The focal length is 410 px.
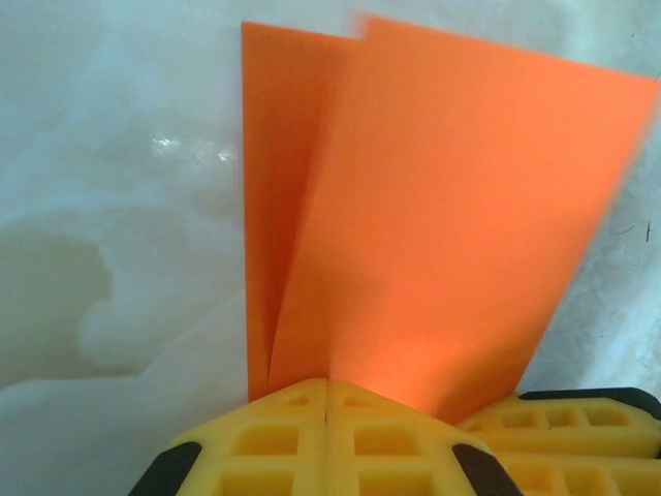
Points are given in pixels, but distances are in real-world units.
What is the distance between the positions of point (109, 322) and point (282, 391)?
0.120 ft

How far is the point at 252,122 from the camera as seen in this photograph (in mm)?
68

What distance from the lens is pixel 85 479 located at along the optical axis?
0.226 feet

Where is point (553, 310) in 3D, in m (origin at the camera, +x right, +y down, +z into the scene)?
(0.079, 0.020, 0.139)

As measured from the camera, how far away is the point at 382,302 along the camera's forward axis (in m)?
0.09

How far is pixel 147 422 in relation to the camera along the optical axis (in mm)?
72

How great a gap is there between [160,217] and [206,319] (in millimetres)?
20

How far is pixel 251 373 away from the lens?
82 mm

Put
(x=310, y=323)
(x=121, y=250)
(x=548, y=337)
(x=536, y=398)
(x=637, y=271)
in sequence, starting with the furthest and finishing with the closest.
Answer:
(x=637, y=271) > (x=548, y=337) > (x=536, y=398) > (x=310, y=323) > (x=121, y=250)

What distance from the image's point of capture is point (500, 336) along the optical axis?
0.12 metres

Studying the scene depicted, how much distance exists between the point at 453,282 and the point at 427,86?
0.05 m

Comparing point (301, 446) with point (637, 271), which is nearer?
point (301, 446)

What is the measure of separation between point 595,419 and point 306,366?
0.07 meters

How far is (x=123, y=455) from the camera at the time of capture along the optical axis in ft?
0.23

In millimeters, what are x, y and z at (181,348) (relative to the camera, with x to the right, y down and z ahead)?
(-25, 17, 72)

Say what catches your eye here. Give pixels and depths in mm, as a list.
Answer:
- sheet (413,207): 90 mm

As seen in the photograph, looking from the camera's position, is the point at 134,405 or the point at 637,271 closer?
the point at 134,405

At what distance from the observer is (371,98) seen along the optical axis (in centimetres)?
7.7
